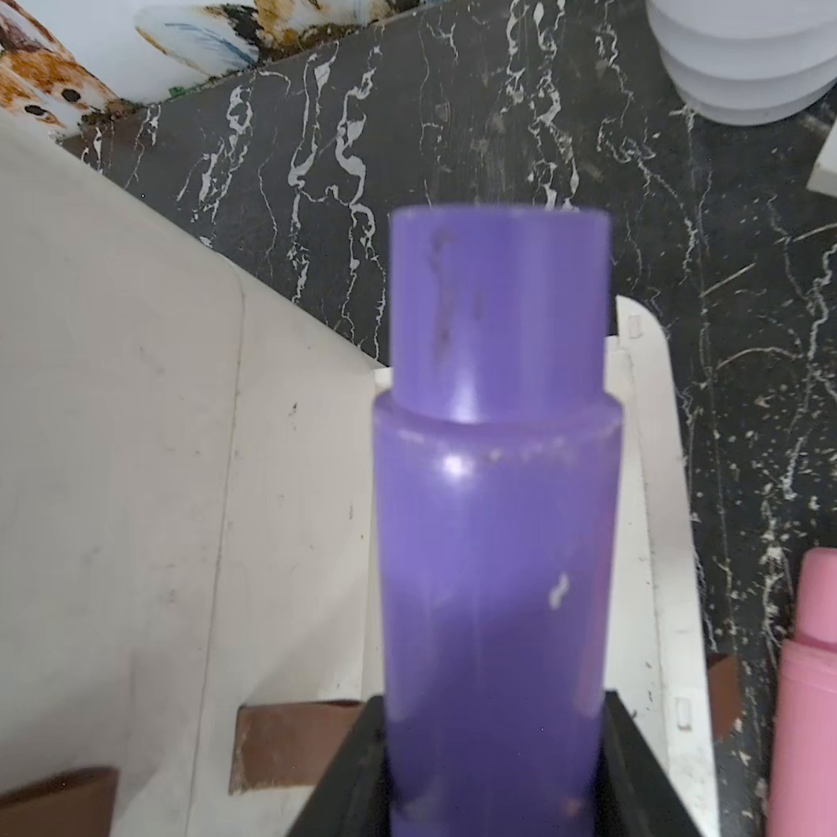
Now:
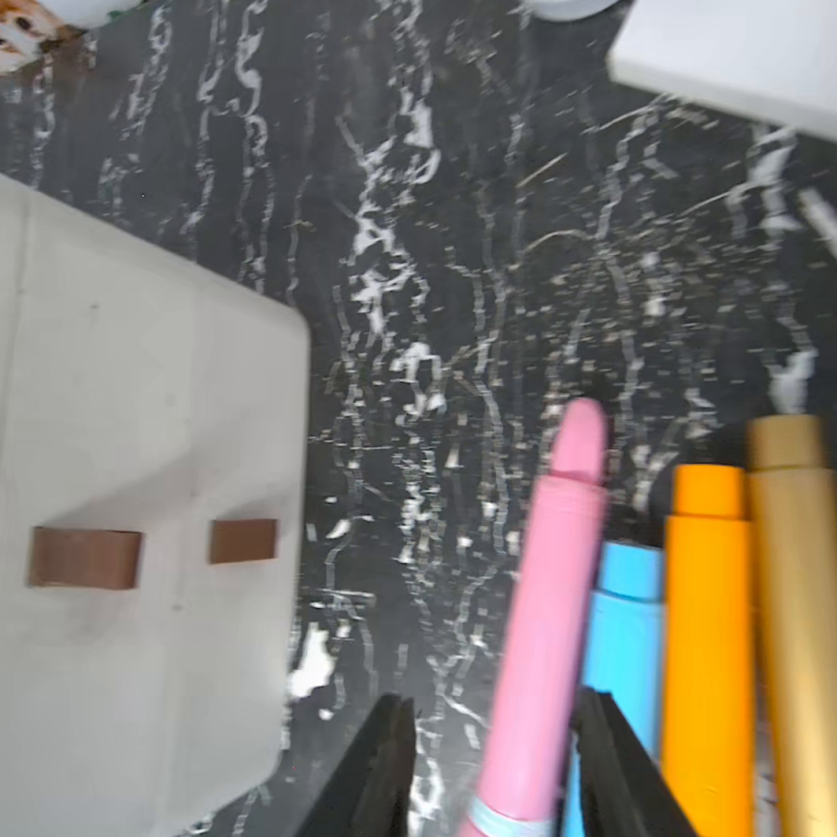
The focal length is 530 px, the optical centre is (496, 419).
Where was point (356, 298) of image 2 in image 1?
hidden
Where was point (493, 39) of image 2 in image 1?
[652, 140]
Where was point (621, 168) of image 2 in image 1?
[827, 282]
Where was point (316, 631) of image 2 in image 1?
hidden
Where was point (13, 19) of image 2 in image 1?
[60, 90]
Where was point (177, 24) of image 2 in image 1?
[259, 105]
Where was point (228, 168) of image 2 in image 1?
[327, 259]
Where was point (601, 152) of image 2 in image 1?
[801, 264]
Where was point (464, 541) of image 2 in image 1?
hidden
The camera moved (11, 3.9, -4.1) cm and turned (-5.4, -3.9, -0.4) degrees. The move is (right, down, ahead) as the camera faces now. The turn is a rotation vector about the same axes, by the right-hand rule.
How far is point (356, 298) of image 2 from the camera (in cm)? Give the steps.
Match in image 1: hidden, so can't triangulate
Depth by eye ≈ 33.0 cm
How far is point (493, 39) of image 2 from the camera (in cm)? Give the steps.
Match in image 1: (652, 140)
Lens distortion: small, but non-square pixels can throw off triangulation
Depth by eye ≈ 31.4 cm
